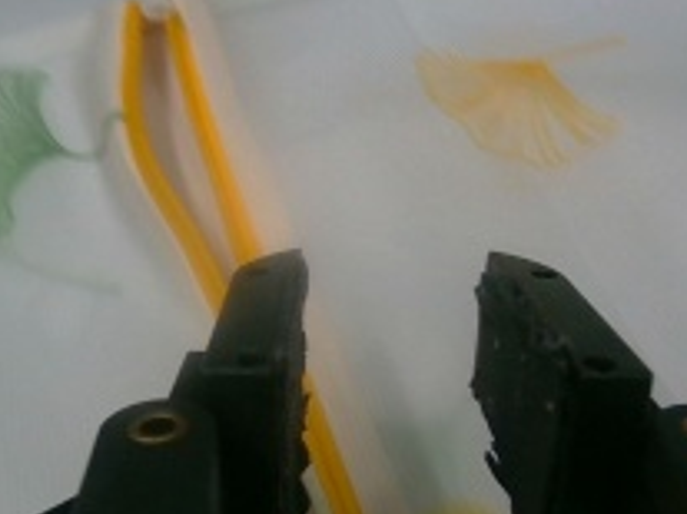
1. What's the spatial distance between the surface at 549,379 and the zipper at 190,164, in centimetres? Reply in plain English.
The actual distance between the surface at 549,379 and the zipper at 190,164 is close to 13.4cm.
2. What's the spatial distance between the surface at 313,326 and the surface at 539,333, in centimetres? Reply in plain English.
The actual distance between the surface at 313,326 and the surface at 539,333 is close to 8.8cm.
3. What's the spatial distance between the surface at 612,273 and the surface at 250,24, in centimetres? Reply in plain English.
The actual distance between the surface at 612,273 and the surface at 250,24 is close to 12.8cm.
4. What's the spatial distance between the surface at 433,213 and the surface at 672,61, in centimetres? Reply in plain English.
The actual distance between the surface at 433,213 and the surface at 672,61 is close to 9.0cm.
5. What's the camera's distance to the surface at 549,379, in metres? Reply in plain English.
Seen from the camera, the surface at 549,379 lies at a depth of 0.078m.
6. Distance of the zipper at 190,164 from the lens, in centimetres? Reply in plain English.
From the viewpoint of this photo, the zipper at 190,164 is 19.0cm away.
